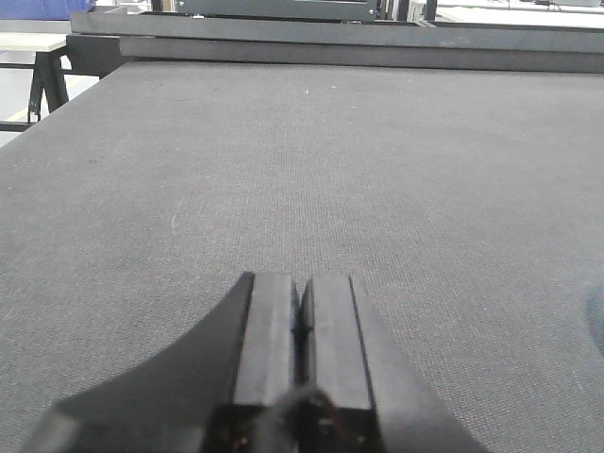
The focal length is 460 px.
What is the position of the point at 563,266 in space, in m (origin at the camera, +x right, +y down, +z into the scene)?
(0.203, 0.045, 0.349)

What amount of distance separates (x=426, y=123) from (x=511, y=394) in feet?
1.535

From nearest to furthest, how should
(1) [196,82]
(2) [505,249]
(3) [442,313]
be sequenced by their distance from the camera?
(3) [442,313], (2) [505,249], (1) [196,82]

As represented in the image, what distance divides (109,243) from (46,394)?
13.9 centimetres

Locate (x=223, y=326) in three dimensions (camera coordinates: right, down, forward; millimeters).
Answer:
(-13, 23, 90)

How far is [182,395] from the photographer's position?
0.217 ft

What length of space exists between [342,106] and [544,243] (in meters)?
0.406

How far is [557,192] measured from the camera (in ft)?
1.548

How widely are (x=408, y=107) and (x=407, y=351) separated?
1.716 ft

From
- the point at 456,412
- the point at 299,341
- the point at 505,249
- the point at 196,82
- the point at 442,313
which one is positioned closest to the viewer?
the point at 299,341

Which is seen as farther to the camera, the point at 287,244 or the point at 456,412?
the point at 287,244

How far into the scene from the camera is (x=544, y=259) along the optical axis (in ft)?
1.174

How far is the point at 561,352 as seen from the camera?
0.272 meters

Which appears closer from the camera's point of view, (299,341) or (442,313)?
(299,341)

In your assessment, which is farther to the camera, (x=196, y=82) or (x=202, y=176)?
(x=196, y=82)

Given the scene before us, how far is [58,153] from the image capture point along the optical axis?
515 millimetres

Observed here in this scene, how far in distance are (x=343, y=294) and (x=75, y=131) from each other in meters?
0.557

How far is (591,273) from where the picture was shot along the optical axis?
34.4 cm

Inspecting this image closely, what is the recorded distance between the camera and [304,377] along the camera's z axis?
0.278 ft

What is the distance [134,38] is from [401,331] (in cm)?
90.8

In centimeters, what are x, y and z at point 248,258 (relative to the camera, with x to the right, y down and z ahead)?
(-3.1, 3.8, 34.1)

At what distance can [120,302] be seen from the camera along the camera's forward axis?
295 mm

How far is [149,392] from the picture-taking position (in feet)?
0.219
